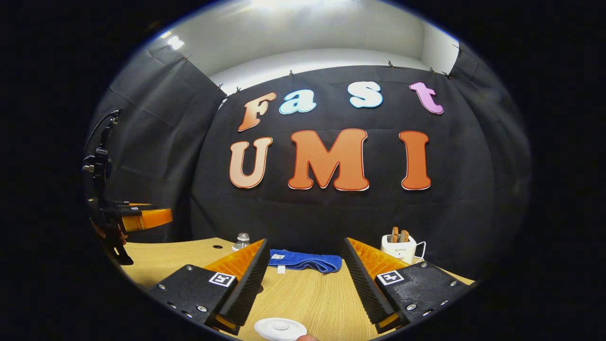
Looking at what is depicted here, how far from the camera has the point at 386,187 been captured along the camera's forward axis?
504 millimetres

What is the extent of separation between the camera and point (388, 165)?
510 mm

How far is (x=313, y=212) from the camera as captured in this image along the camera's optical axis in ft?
1.942

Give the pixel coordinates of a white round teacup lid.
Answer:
(280, 328)

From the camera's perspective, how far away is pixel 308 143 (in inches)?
25.72

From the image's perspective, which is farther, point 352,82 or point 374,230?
point 352,82

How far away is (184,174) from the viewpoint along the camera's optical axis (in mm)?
770

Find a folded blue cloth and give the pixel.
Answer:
(305,261)

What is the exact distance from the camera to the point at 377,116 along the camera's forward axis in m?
0.565

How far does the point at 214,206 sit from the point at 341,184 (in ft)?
2.344

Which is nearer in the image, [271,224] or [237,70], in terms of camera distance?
[271,224]

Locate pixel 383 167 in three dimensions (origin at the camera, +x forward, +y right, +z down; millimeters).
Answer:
(517, 302, -29)

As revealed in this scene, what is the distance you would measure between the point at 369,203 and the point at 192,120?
49.71 inches

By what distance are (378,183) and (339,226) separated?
0.801ft

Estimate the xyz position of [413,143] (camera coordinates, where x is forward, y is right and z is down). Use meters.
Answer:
(0.477, 0.436, -0.140)

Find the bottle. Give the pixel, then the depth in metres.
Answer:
[241,241], 0.299 metres

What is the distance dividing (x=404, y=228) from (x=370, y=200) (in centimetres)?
20.1

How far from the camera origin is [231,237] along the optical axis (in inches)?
26.65

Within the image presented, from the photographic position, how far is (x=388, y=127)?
53.4 cm

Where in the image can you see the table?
[312,293]

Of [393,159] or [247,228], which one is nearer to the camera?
[393,159]
